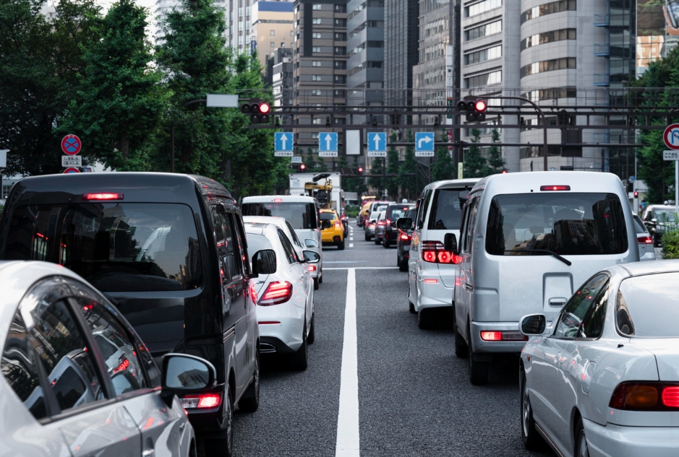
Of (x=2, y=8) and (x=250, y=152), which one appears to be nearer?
(x=2, y=8)

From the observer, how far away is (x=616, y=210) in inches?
337

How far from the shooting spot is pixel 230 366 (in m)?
5.91

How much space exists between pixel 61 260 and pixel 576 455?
3.02 meters

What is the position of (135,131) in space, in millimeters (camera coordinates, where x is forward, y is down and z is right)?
(38844, -3904, -8196)

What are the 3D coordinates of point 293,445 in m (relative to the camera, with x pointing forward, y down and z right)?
(6.63, 1.49, -0.31)

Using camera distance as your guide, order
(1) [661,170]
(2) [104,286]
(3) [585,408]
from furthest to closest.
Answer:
(1) [661,170] → (2) [104,286] → (3) [585,408]

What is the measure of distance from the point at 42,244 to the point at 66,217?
0.21m

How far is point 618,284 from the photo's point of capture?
487 cm

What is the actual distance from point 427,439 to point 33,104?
42.6m

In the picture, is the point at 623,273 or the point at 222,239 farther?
the point at 222,239

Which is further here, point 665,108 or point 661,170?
point 661,170

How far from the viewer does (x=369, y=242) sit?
47844mm

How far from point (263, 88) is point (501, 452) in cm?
7333

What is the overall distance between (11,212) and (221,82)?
49661 millimetres

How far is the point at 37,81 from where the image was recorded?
44438mm

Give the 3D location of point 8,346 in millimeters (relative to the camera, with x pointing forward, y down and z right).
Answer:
(2252, 274, -773)

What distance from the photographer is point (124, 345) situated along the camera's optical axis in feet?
11.2

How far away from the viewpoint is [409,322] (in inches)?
559

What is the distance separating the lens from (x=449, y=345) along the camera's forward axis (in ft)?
38.6

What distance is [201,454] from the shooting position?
6.43 m

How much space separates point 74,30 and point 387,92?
24933mm

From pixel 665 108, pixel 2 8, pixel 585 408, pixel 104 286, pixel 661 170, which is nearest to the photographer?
pixel 585 408
